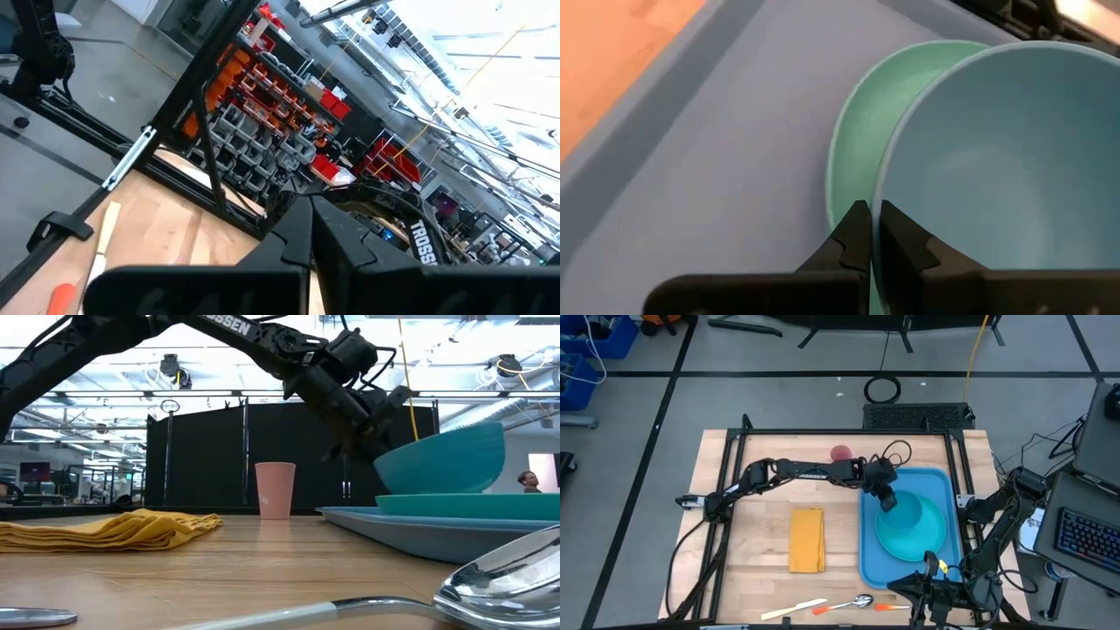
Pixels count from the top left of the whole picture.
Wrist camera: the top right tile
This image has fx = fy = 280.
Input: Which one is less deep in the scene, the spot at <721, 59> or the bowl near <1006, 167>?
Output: bowl near <1006, 167>
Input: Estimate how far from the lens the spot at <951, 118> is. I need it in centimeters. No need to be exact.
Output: 12
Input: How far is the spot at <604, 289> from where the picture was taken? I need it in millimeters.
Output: 132
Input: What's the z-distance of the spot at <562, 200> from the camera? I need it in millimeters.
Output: 126
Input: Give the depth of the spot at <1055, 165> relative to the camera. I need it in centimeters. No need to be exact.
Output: 14
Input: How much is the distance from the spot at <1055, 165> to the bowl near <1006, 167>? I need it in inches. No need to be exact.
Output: 1
